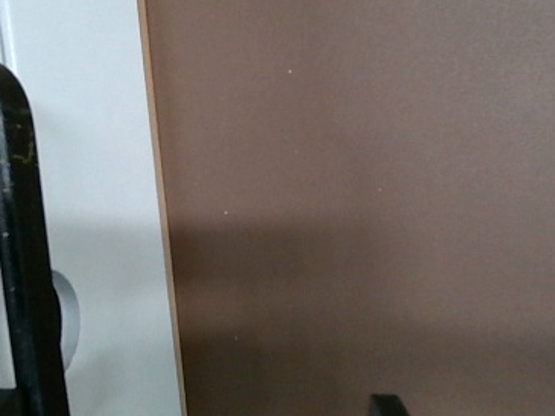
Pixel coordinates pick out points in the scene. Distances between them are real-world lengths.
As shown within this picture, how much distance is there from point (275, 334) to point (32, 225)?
179 millimetres

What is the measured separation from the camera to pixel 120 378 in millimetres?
248

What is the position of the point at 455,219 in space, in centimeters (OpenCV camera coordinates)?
(8.0, 0.5, 27.2)

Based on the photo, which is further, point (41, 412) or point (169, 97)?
point (169, 97)

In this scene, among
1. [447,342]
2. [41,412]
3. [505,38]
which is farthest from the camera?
[447,342]

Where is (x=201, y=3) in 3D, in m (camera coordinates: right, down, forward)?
(-0.038, -0.101, 0.287)

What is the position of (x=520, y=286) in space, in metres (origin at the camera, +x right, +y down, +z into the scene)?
(0.107, 0.035, 0.270)

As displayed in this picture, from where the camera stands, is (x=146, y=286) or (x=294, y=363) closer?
(x=146, y=286)

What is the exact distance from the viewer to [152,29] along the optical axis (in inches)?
11.60

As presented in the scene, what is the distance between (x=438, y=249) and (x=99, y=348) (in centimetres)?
15.6

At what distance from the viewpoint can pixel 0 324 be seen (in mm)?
170

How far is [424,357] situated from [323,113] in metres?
0.12

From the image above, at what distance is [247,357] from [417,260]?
100mm

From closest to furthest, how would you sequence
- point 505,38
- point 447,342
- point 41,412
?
point 41,412 → point 505,38 → point 447,342

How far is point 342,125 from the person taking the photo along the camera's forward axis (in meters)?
0.28

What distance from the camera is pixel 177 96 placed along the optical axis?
0.30m

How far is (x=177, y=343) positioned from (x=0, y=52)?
0.18 m

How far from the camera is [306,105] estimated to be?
11.08 inches

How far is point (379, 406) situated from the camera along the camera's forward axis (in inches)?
5.66

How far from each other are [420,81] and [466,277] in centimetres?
9.1

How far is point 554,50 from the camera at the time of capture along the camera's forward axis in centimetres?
25.4

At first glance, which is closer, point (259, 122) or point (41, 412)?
point (41, 412)

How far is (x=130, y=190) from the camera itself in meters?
0.27
